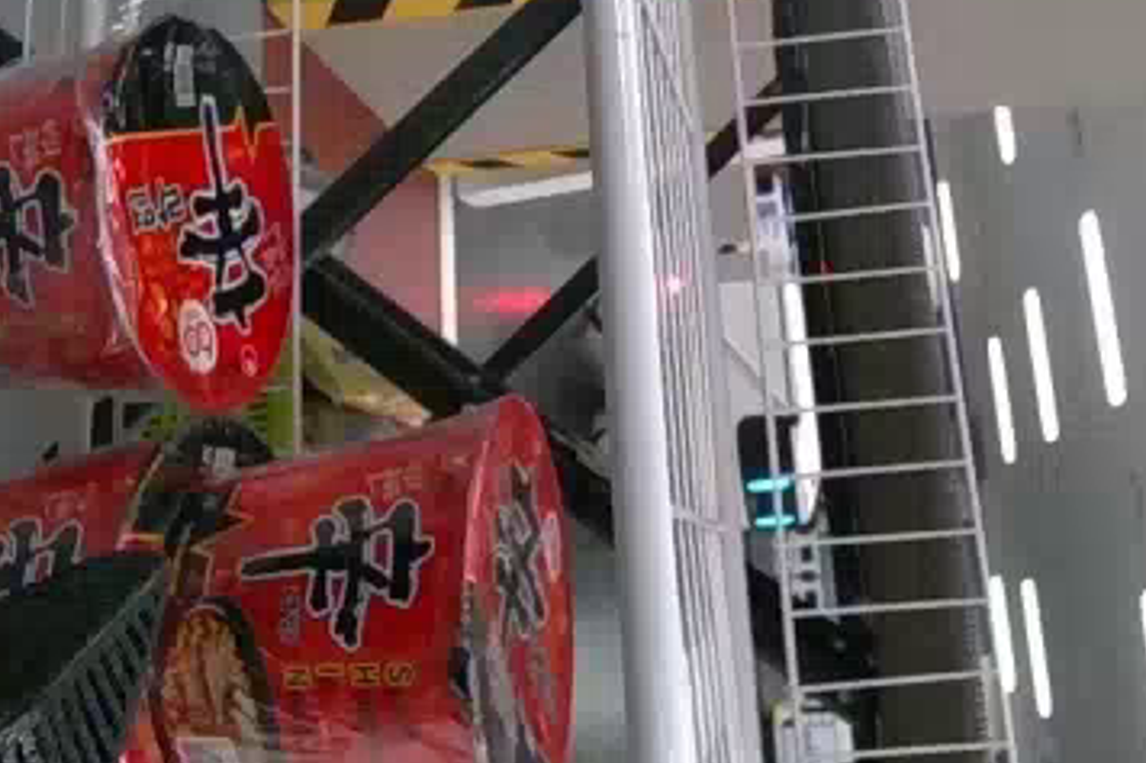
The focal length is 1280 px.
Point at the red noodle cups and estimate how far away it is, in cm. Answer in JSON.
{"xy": [75, 210], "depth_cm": 37.7}
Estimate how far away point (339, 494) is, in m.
0.376
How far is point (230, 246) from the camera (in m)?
0.452
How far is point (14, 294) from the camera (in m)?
0.387
